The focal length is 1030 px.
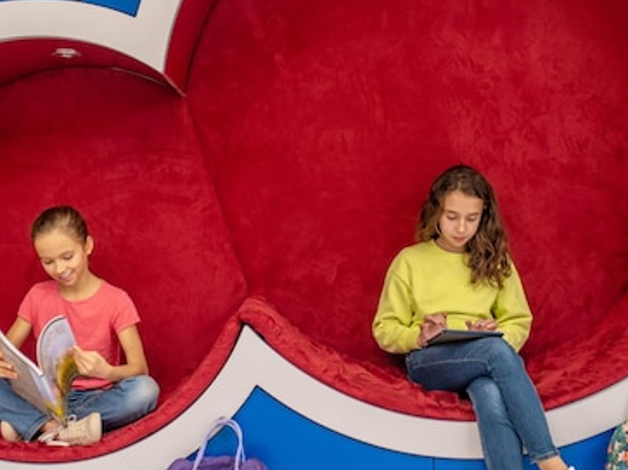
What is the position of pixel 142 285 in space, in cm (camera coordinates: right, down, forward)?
(-55, 16, 332)

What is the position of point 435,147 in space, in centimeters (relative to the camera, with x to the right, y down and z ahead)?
(39, -28, 333)

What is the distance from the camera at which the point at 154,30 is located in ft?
9.19

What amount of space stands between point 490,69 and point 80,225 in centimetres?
138

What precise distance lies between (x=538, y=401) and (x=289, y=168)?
114 centimetres

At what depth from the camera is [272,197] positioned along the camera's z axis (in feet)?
11.0

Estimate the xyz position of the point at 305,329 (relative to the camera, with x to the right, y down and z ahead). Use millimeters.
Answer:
(-28, 307, 3349)

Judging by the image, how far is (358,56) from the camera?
3318 millimetres

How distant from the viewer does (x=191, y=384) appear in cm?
276

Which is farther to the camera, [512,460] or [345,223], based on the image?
[345,223]

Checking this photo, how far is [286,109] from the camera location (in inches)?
131

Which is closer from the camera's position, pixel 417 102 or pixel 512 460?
pixel 512 460

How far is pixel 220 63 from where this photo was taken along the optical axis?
3.30 meters

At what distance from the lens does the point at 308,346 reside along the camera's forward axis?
2.89 meters

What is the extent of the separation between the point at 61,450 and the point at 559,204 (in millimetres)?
1717

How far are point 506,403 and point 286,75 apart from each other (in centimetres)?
128

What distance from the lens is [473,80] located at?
10.9ft

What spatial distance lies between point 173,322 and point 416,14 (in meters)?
1.26

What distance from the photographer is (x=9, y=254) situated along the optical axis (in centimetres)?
331

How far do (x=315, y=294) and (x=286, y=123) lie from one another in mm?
561

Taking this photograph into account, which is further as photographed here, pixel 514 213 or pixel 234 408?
pixel 514 213
